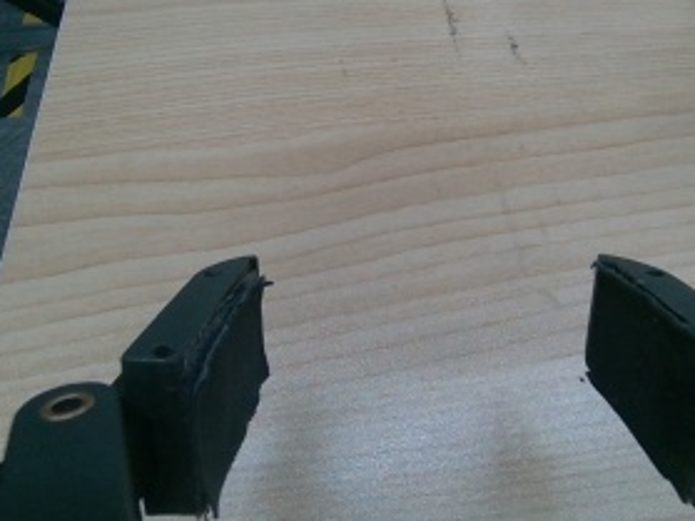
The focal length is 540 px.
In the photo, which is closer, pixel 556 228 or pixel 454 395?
pixel 454 395

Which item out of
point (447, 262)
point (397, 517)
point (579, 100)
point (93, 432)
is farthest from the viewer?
point (579, 100)

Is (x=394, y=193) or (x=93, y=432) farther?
(x=394, y=193)

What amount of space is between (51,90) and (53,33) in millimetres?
1095

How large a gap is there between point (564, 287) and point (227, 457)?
10.3cm

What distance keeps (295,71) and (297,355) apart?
0.359ft

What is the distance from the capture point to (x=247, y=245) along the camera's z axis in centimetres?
15.8

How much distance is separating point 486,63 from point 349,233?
8.9cm

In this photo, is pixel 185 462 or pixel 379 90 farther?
pixel 379 90

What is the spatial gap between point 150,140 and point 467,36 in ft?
0.40

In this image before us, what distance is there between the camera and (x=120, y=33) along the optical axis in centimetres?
21.2

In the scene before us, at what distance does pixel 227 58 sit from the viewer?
202 mm

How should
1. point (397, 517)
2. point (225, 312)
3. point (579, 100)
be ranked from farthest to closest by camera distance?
1. point (579, 100)
2. point (397, 517)
3. point (225, 312)

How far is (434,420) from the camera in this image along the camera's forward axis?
0.423 feet

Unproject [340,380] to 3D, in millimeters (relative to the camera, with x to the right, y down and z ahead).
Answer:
(-2, 30, 135)

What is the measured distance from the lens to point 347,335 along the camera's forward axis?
0.14 meters

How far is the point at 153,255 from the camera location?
6.21 inches

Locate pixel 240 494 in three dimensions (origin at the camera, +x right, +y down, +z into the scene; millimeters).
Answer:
(-24, 53, 122)

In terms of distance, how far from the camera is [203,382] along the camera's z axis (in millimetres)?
71

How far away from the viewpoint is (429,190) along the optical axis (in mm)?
165

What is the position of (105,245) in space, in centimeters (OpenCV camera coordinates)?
(-7.0, -0.4, 16.0)

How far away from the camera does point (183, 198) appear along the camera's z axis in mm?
168

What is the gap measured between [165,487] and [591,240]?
0.13m
